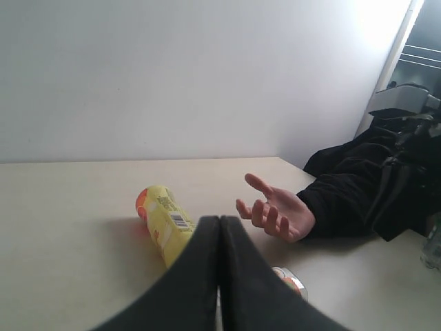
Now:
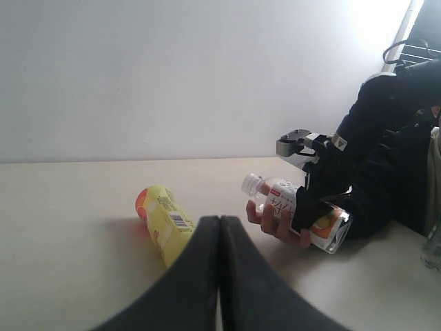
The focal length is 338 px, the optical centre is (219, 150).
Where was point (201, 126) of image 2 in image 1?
[201, 126]
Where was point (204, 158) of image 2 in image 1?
[204, 158]
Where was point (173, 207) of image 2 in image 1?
[174, 207]
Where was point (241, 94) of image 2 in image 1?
[241, 93]
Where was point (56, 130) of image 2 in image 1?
[56, 130]
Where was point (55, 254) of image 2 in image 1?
[55, 254]
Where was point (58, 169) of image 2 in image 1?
[58, 169]
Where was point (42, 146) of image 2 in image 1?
[42, 146]
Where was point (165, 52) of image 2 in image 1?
[165, 52]
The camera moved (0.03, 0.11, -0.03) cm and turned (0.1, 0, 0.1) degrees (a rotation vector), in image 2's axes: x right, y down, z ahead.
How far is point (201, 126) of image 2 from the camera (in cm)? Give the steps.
Match in image 1: (201, 126)
Lens distortion: small
With the camera's turn undone = (201, 126) rotated by (-0.1, 0, -0.1) degrees = (201, 127)
Parallax in y = 127 - 126 = 1 px, too small to triangulate
Estimated depth ~ 89.1 cm
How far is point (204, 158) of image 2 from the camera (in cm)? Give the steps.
Match in image 1: (204, 158)
Lens distortion: small
With the camera's turn undone = (204, 158) rotated by (-0.1, 0, -0.1) degrees = (204, 159)
Parallax in y = 159 - 158 = 1 px, too small to triangulate
Estimated depth ~ 94.0 cm
